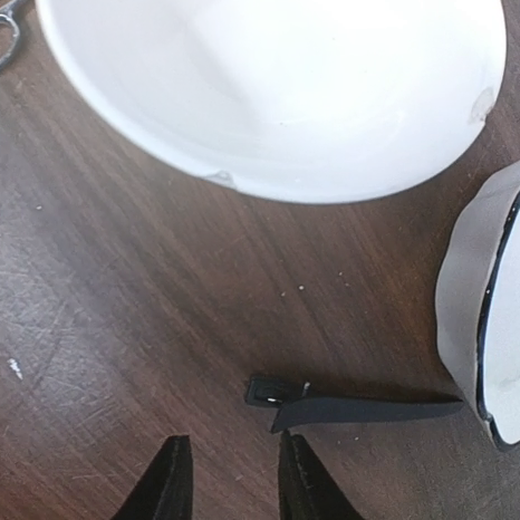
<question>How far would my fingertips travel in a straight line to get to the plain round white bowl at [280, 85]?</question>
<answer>11.5 cm</answer>
